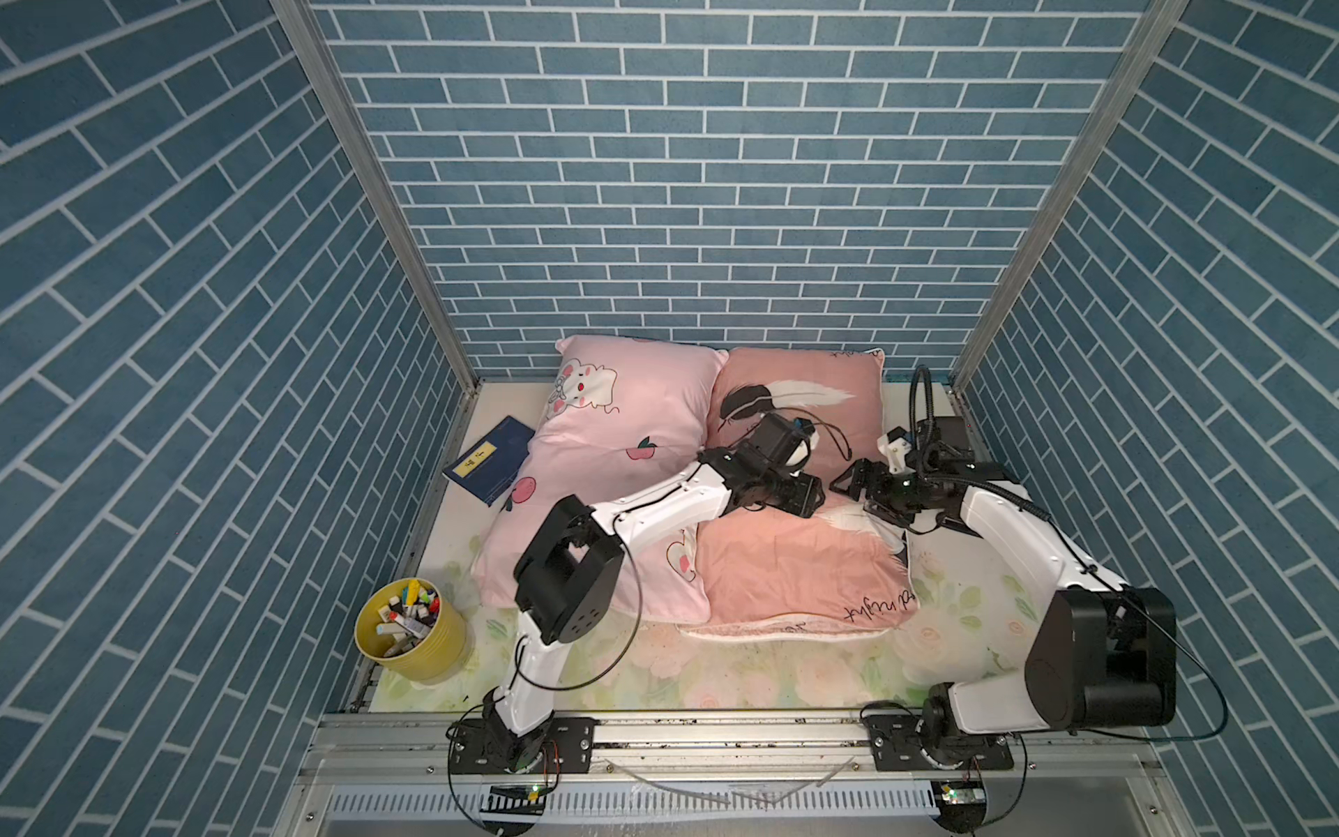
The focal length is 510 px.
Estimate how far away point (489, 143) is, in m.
0.855
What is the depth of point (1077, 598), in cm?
44.5
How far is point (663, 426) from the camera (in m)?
1.017
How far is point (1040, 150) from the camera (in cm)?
86.8
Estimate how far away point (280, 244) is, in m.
0.695
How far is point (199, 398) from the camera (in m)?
0.581
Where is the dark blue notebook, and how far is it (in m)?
(489, 469), 1.061 m
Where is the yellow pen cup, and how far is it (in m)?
(408, 626), 0.732 m
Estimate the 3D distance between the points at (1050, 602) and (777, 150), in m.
0.766
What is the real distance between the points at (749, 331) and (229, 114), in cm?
88.7
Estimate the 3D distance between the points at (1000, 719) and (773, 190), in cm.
85.4
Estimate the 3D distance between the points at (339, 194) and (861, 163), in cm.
85.7
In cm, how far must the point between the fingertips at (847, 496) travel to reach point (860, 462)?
9.9
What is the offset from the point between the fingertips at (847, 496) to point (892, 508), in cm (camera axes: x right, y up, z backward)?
4.0, -0.6, 9.6
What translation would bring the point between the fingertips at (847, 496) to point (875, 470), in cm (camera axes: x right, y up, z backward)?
1.4, 5.3, 9.7
